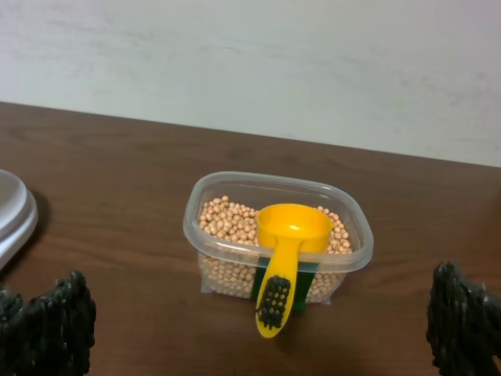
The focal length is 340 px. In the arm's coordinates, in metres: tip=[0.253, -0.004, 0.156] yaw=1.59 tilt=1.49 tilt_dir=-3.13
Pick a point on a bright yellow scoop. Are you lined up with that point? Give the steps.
Bright yellow scoop: pixel (283, 262)
Going straight down, the gripper lands: below the image
Error right in the image ≈ 0.030 m
Error up in the image ≈ 0.114 m
Image right, in the arm's axes = (cos(yaw), sin(yaw)) = (cos(1.59), sin(1.59)) = (-0.019, 1.000)
Image up, in the arm's axes = (-sin(yaw), cos(yaw)) = (-1.000, -0.019)
Move = error right × image right + error up × image up = 0.030 × (-0.019, 1.000) + 0.114 × (-1.000, -0.019) = (-0.115, 0.028) m
Goal = tip + move = (0.253, -0.004) + (-0.115, 0.028) = (0.138, 0.024) m
Distance to move = √((-0.115)² + 0.028²) = 0.118 m
Lined up (within 0.02 m)? 0.118 ≥ 0.02, so no
